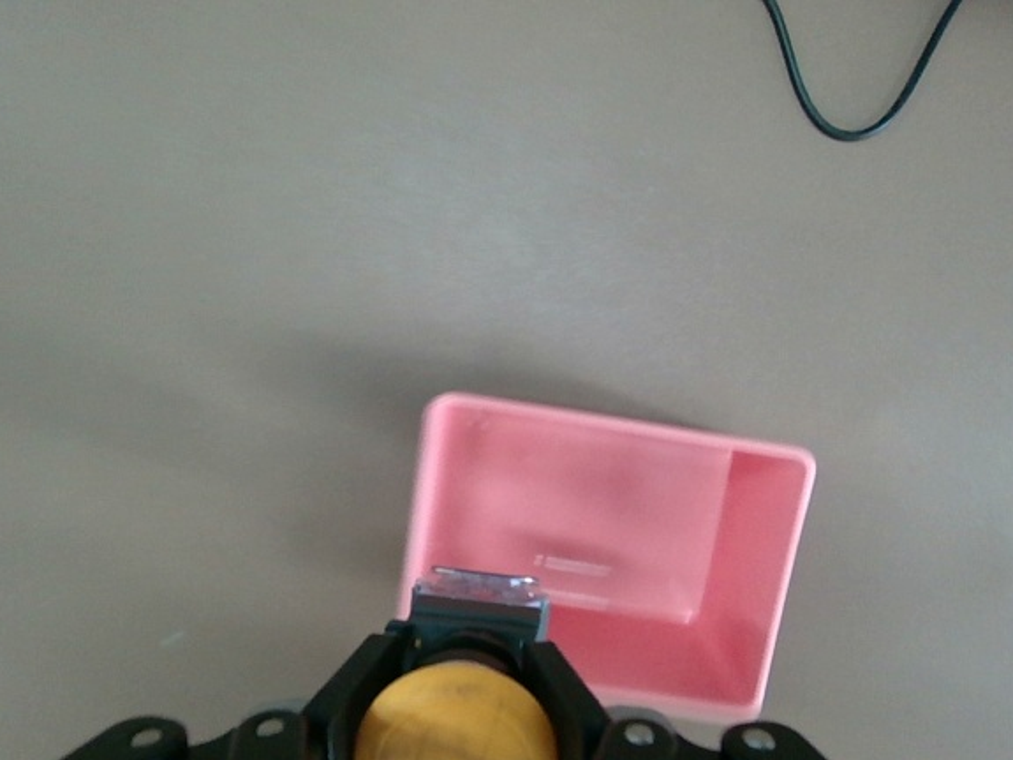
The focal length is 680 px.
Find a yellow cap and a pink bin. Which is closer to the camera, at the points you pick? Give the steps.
Yellow cap: pixel (455, 745), depth ≈ 12.4 cm
Pink bin: pixel (658, 533), depth ≈ 32.7 cm
Comparison: 12.4 < 32.7
Closer: yellow cap
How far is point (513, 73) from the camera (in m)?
0.297
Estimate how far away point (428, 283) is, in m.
0.312
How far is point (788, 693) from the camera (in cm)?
34.0
